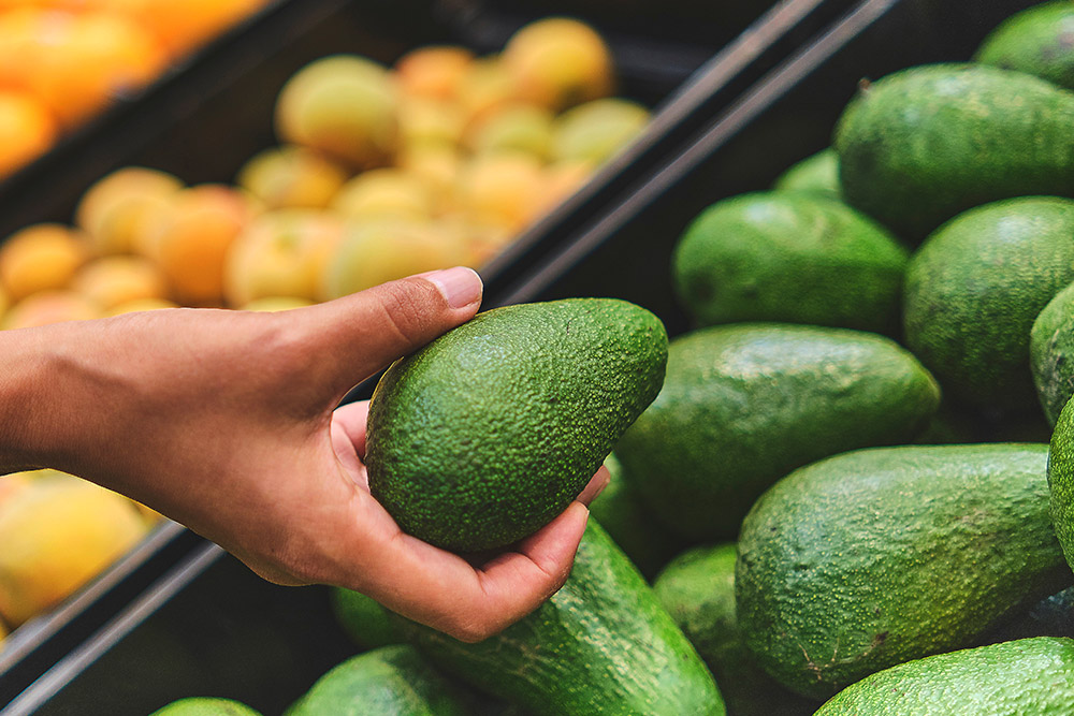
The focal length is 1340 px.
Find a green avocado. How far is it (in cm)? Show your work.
Position in the image: (764, 417)
Edge pixels: (625, 471), (915, 359)
Apparent size = sqrt((915 - 625)^2 + (471 - 359)^2) = 311 px
True size: about 12.0 cm
Depth = focal length * true size / apparent size = 1340 * 12.0 / 311 = 51.7 cm
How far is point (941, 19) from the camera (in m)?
0.617
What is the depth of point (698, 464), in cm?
51.7
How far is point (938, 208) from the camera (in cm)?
55.1
